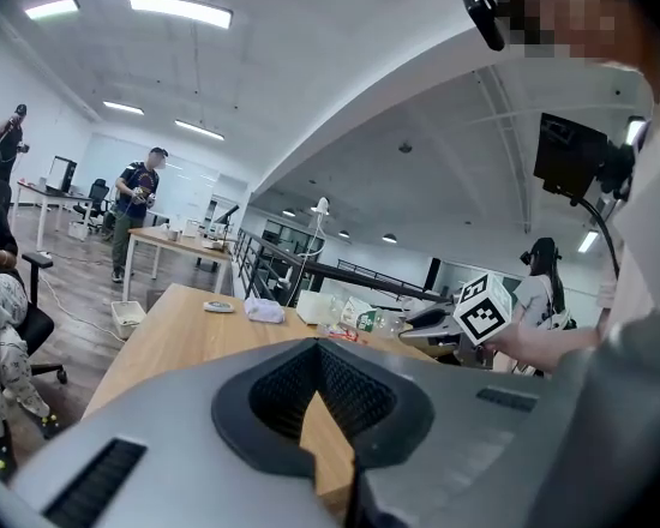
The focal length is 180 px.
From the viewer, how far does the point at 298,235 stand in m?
5.867

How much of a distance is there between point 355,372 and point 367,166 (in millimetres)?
4183

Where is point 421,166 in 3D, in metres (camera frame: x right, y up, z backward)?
(1.799, 1.841, -3.021)

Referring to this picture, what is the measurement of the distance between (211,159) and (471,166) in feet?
19.927

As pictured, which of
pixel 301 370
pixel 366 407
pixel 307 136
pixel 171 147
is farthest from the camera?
pixel 171 147

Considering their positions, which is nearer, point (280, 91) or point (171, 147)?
point (280, 91)

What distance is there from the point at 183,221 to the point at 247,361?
2.308m

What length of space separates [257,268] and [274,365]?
2.229 m

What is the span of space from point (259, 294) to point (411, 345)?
1815mm

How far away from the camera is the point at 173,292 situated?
571 mm

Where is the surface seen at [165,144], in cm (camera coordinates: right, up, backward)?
(-424.8, 305.4, -299.0)

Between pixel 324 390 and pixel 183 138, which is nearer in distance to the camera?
pixel 324 390

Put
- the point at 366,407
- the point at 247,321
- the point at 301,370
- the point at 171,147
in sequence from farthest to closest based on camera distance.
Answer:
the point at 171,147 → the point at 247,321 → the point at 301,370 → the point at 366,407

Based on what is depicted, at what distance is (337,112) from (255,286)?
196.4 centimetres

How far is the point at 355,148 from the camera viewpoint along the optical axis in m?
3.099

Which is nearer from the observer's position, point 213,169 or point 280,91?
point 280,91

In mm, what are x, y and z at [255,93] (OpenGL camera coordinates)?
(-1383, 3274, -2419)

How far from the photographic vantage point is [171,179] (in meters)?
3.336

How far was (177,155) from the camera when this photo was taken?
10.744 ft

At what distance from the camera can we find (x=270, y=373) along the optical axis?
0.071 meters

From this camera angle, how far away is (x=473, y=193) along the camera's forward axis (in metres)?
3.135

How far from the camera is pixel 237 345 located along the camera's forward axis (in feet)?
1.556

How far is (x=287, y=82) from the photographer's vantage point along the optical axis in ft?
6.960
